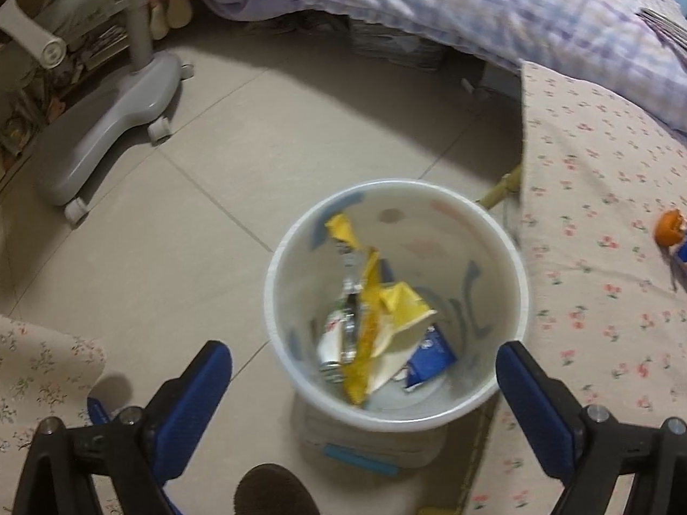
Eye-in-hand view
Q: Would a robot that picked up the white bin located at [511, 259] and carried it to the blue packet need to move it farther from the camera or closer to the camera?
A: Farther.
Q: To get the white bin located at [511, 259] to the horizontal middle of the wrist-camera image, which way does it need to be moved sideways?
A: Left.
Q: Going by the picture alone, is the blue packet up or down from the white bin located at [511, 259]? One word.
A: Down.
